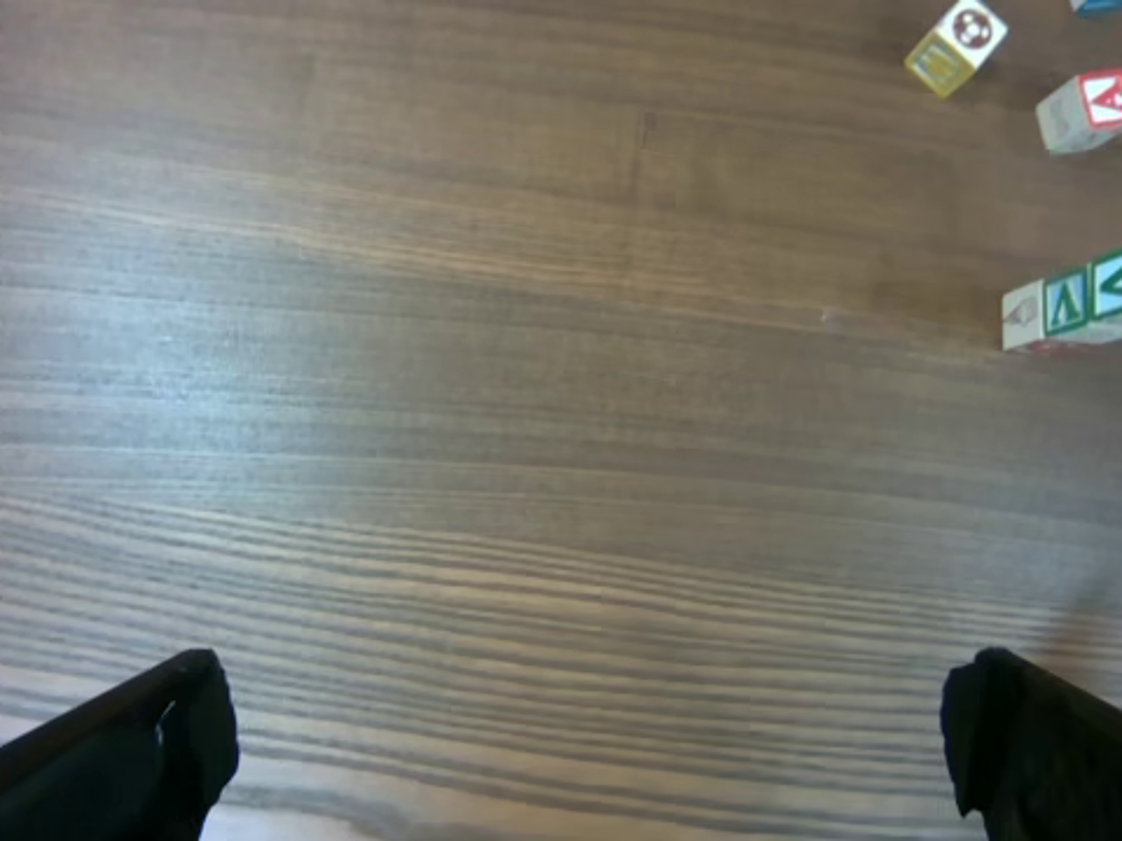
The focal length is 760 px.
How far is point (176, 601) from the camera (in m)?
0.330
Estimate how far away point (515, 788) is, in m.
0.339
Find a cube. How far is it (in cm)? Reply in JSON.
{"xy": [1092, 108], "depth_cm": 38.5}
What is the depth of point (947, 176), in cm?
40.3
